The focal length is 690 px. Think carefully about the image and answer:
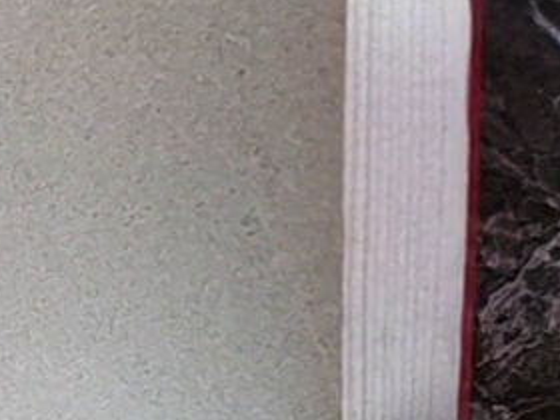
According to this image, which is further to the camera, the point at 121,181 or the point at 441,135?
the point at 121,181

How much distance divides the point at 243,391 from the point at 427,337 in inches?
1.40

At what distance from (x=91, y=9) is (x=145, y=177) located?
3.1 centimetres

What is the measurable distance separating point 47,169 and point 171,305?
3.4 centimetres

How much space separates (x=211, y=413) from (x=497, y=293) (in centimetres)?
5.3

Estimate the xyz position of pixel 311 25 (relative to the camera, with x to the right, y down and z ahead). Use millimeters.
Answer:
(4, -28, 102)

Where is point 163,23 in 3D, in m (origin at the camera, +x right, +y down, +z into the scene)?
(-0.020, -0.030, 0.110)

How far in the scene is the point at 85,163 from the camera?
4.64 inches

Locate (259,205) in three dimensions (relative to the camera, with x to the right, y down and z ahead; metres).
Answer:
(-0.003, -0.001, 0.108)

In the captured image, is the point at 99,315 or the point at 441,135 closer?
the point at 441,135

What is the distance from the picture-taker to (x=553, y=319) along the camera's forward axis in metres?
0.097

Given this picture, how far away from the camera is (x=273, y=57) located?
4.11 inches

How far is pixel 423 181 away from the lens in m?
0.092

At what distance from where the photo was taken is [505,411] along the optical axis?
101 mm

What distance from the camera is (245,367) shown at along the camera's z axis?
0.112m

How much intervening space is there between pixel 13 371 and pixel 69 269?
0.028 metres

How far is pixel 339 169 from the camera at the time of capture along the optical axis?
0.337 feet

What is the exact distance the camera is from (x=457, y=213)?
9.1 cm

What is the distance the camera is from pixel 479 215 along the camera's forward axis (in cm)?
9.9

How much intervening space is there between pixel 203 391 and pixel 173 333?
1.1cm

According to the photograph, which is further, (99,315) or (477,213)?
(99,315)
